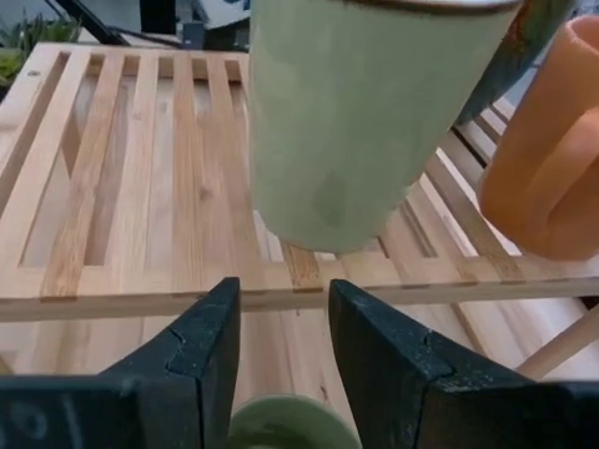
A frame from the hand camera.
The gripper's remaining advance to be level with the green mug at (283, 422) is 95 millimetres.
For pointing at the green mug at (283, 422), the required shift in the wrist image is down.
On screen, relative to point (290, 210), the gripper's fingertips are lower.
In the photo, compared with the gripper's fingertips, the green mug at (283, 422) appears lower.
